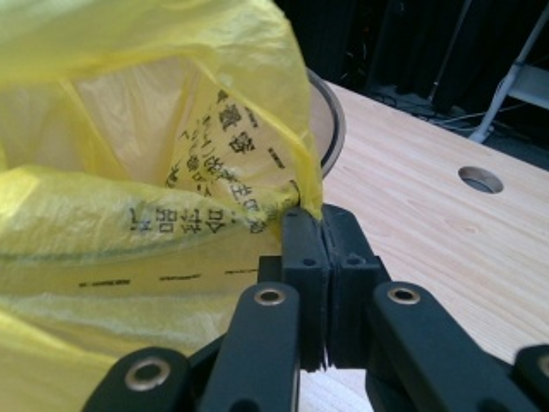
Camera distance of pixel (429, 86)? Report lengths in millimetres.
~2115 millimetres
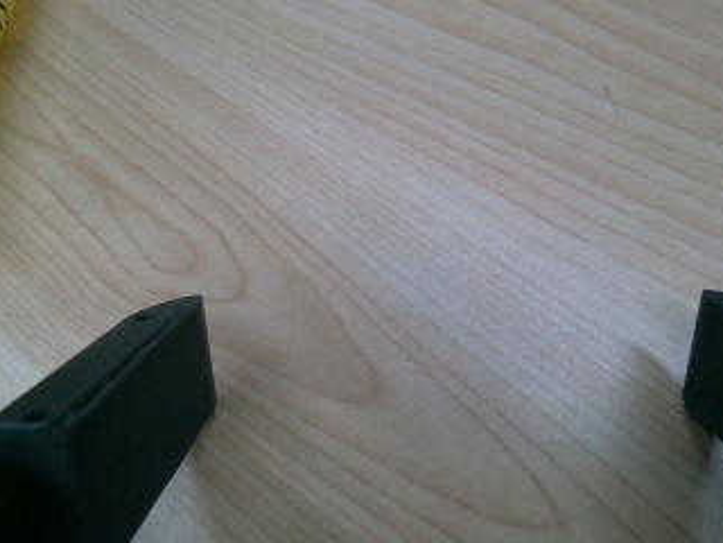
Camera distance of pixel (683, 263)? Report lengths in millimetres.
~104 millimetres
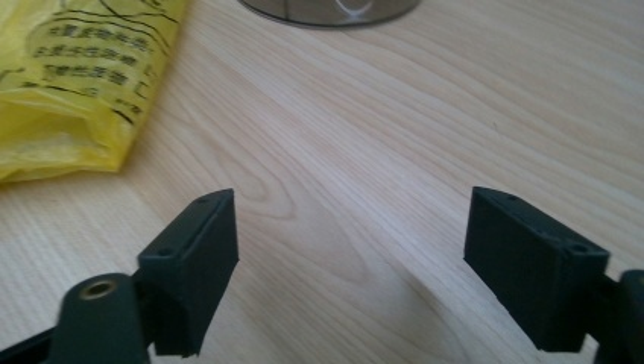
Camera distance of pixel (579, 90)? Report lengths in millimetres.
~178 millimetres
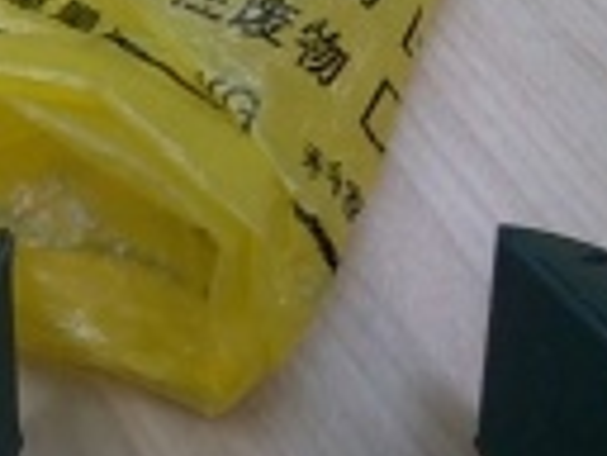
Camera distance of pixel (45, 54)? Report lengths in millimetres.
~84 millimetres
